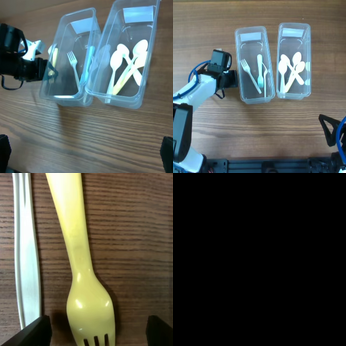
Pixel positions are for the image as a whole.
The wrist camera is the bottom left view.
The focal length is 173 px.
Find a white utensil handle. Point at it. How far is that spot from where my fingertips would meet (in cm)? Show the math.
Where the fingertips would meet: at (98, 323), depth ≈ 9.5 cm
White utensil handle: at (26, 246), depth ≈ 9.6 cm
Forward = object depth − fingertip depth = 9.6 − 9.5 = 0.1 cm
Right of the fingertips ≈ -4.0 cm
Down from the fingertips ≈ -4.3 cm
Total distance = √(forward² + right² + down²) = √(0.1² + (-4.0)² + (-4.3)²) = 5.9 cm
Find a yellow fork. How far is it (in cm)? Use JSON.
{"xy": [80, 267], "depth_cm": 9.6}
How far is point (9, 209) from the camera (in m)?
0.095
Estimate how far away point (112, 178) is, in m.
0.101
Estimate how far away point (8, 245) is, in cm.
9.7
